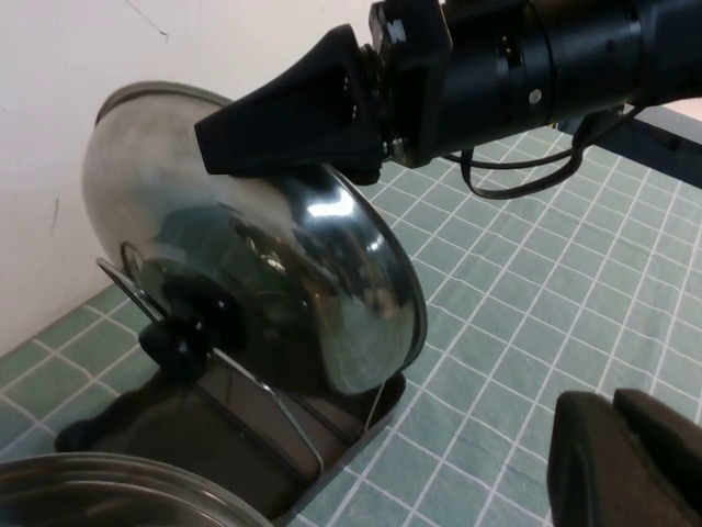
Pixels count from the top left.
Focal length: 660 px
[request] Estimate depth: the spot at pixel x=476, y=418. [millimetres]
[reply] That's 523 millimetres.
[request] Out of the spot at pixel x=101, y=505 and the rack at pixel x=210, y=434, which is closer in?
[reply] the spot at pixel x=101, y=505
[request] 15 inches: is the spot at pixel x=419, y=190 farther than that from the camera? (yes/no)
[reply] yes
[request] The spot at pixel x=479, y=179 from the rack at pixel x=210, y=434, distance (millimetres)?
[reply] My estimate is 470 millimetres.
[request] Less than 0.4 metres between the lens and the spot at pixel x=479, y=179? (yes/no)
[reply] no
